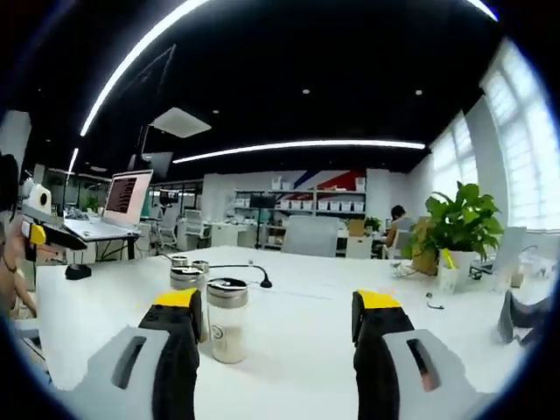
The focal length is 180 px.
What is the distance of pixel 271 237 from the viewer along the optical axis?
5508 mm

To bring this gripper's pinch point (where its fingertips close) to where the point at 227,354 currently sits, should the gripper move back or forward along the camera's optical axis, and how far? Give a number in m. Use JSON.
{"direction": "forward", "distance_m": 0.060}

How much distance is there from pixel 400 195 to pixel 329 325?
5.339 meters

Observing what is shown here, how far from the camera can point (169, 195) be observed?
4555 millimetres

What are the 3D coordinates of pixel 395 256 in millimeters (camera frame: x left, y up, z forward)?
(-1538, -621, 2001)

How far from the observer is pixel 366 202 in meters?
4.723

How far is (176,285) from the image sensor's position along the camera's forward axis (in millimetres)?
220

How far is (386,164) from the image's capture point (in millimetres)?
4673

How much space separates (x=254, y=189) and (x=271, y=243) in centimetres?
183.1

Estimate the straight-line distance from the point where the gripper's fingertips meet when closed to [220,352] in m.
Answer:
0.178

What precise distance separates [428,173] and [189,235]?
221.10 inches

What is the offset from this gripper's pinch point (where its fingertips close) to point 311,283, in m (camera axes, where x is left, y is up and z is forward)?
(-0.104, -0.198, 0.464)

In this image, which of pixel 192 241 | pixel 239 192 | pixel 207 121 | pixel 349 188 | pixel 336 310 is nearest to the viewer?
pixel 336 310

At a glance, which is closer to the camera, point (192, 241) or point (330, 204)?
point (192, 241)

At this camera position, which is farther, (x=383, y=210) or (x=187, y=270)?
(x=383, y=210)

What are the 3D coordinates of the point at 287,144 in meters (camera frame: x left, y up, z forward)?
(-0.196, 1.387, 3.791)

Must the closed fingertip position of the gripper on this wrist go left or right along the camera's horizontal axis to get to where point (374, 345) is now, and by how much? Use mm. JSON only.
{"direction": "right", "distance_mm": 28}

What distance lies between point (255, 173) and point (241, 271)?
554.7 centimetres

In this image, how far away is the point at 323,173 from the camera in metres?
5.382

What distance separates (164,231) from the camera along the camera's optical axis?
8.632ft

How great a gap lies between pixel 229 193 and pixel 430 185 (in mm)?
5844

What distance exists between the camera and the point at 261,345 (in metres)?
0.245

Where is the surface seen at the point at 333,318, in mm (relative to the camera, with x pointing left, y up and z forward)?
(-123, -241, 344)

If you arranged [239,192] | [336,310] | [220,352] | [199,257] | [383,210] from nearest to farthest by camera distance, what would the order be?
1. [220,352]
2. [336,310]
3. [199,257]
4. [383,210]
5. [239,192]

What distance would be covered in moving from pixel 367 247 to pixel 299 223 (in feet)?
5.318

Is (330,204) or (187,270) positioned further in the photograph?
(330,204)

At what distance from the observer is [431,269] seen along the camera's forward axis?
21.65 inches
